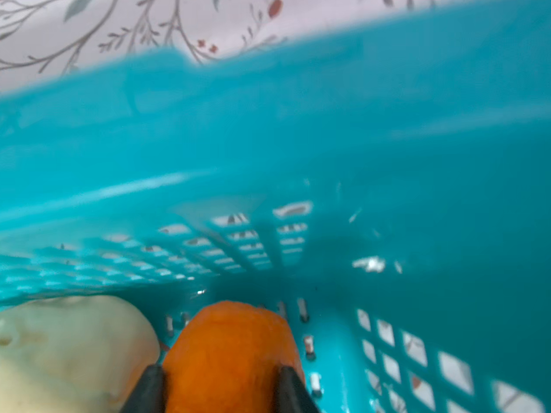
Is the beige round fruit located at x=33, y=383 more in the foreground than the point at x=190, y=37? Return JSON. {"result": true}
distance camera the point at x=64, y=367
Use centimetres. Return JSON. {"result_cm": 7.8}
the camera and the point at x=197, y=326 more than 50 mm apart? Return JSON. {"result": true}
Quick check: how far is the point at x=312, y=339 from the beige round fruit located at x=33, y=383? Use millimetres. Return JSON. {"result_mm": 103}
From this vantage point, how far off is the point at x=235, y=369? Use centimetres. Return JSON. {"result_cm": 8.1}
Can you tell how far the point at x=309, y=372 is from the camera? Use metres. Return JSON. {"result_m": 0.130}
